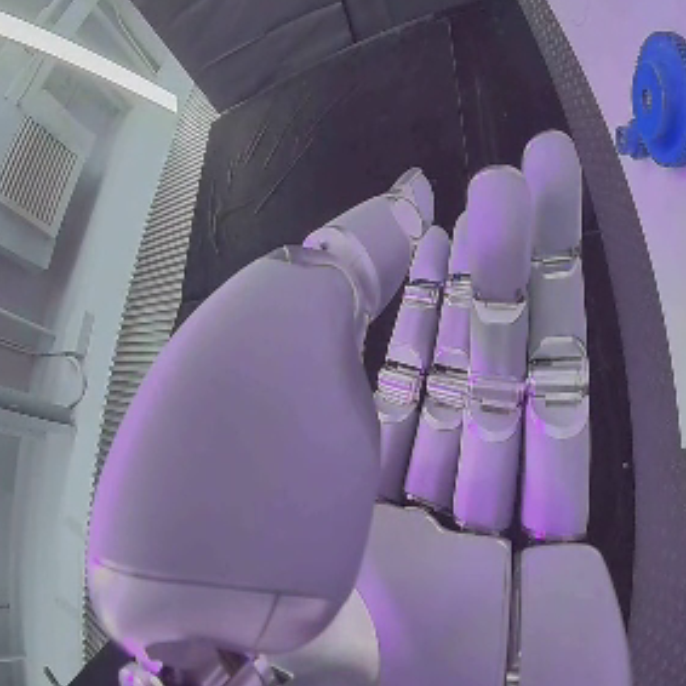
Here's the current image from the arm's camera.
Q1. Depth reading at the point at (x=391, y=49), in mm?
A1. 907

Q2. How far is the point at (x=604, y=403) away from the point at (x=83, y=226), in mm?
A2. 2615

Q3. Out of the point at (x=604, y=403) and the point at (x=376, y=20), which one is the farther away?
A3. point at (x=376, y=20)

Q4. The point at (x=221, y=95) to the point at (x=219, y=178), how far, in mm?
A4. 361

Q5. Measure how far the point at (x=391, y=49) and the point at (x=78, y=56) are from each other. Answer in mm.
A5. 1405

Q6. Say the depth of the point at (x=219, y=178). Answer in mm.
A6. 1091

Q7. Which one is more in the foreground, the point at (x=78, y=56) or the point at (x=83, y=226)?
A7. point at (x=78, y=56)

